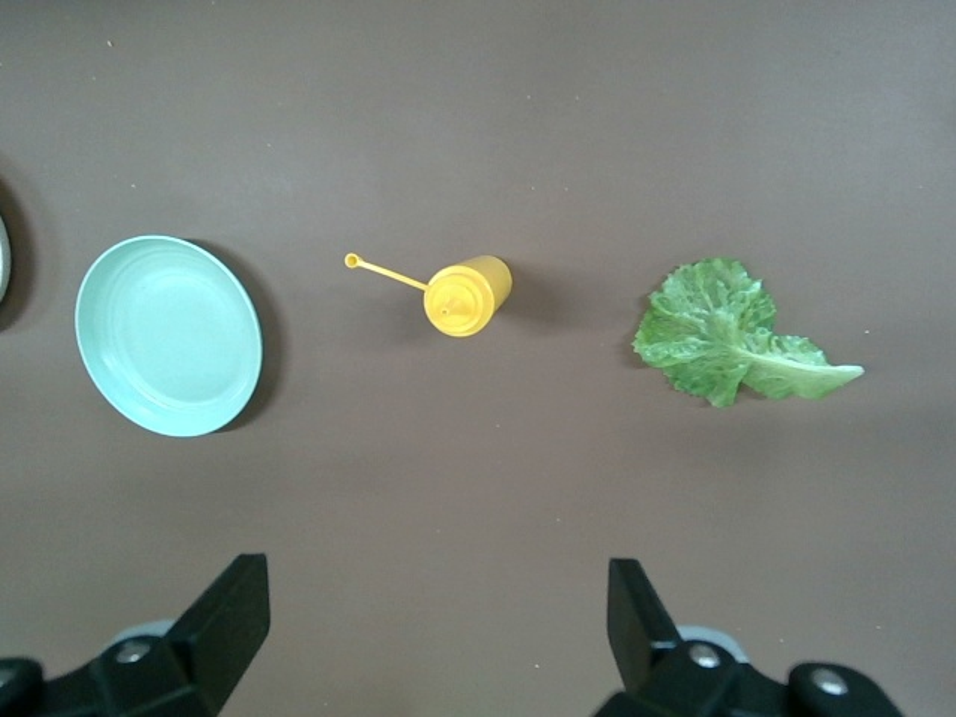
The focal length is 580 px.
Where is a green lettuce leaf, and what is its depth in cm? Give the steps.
Pixel: (705, 332)
Edge pixels: (703, 396), (776, 311)
Size in pixels = √((776 − 703)² + (396 − 311)²) = 112 px
Real size ≈ 9.3 cm
Distance = focal length × real size ÷ size in pixels = 580 × 9.3 ÷ 112 = 48.2 cm
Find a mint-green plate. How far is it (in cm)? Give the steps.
Pixel: (168, 324)
Edge pixels: (94, 262), (241, 408)
Size in pixels = √((241 − 94)² + (408 − 262)²) = 207 px
Real size ≈ 19.8 cm
Distance = focal length × real size ÷ size in pixels = 580 × 19.8 ÷ 207 = 55.5 cm
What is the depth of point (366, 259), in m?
0.53
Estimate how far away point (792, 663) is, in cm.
55.8
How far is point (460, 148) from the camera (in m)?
0.50
